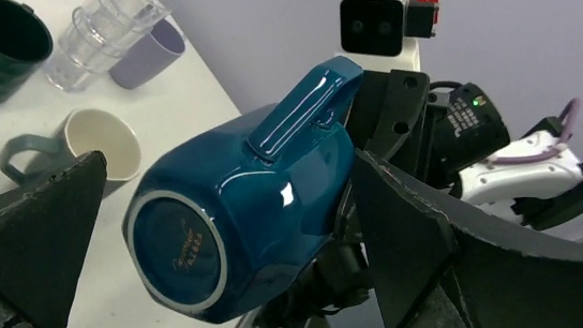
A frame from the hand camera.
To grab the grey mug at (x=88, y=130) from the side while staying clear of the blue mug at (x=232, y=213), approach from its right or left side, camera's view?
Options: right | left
left
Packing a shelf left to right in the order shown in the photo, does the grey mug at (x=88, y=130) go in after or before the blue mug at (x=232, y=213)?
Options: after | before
before
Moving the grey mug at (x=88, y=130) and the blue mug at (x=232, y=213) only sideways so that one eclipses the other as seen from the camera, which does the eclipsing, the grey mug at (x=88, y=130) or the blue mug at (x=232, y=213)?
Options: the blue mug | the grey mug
the blue mug
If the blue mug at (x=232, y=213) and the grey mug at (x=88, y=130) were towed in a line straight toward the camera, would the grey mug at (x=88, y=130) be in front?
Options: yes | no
no
